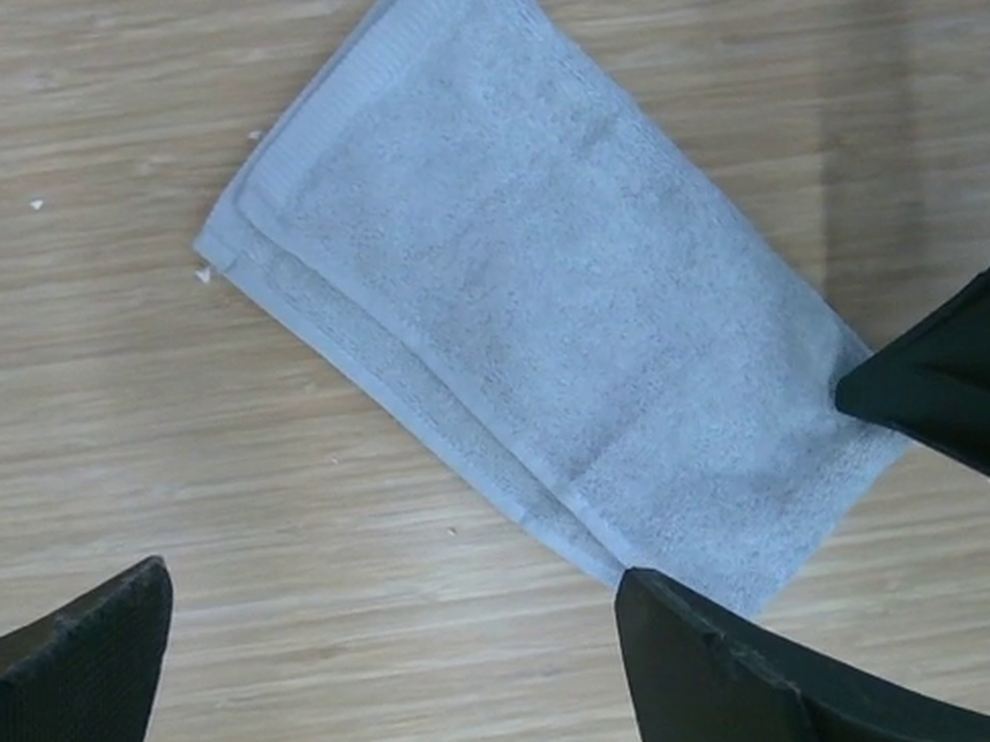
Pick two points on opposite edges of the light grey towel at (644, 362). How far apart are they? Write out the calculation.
Real size ≈ 24.3 cm
Edge pixels: (313, 81), (834, 523)
Apparent size = √((834 − 313)² + (523 − 81)²) = 683 px
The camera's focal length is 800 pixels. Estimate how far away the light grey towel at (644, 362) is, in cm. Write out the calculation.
Depth = focal length × real size / apparent size = 800 × 24.3 / 683 = 28.5 cm
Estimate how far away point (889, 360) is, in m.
0.267
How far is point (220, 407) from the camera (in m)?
0.301
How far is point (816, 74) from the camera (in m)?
0.288
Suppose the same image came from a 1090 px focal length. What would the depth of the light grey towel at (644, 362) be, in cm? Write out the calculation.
Depth = focal length × real size / apparent size = 1090 × 24.3 / 683 = 38.8 cm
